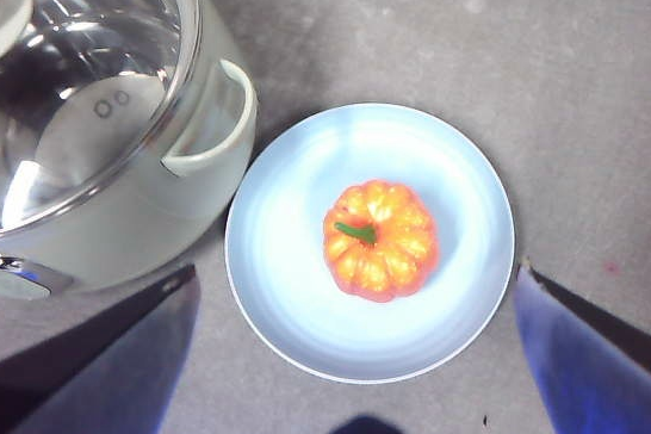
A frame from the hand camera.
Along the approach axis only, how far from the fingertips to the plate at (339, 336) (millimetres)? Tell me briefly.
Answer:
About 188 mm, forward only.
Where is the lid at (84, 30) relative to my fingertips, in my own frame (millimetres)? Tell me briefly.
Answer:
212 mm left, 25 mm up and 317 mm forward in the gripper frame.
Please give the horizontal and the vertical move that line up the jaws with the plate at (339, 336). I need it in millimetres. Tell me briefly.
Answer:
Shift 12 mm left and 165 mm down.
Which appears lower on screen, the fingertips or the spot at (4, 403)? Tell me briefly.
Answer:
The spot at (4, 403) is lower in the photo.
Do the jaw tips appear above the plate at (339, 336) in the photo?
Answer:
Yes.
